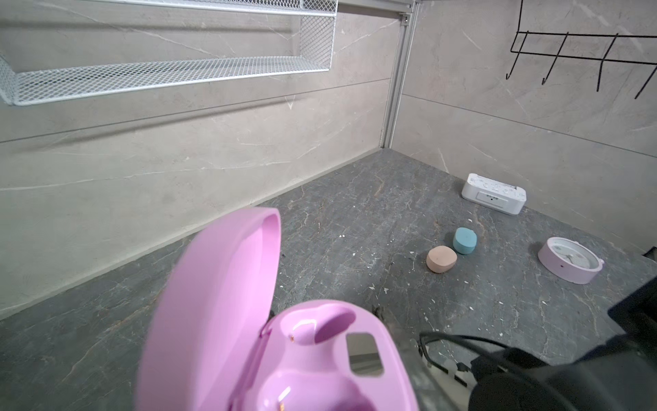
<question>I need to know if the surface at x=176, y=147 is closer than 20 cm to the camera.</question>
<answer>no</answer>
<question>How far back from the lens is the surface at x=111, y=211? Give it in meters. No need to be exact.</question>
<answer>0.40 m</answer>
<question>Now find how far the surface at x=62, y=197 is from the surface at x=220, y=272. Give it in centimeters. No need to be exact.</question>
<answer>48 cm</answer>
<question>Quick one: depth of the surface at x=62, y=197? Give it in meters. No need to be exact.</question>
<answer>0.35 m</answer>
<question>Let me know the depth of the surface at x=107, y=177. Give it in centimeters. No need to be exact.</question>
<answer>38 cm</answer>
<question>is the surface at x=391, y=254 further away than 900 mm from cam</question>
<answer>no</answer>
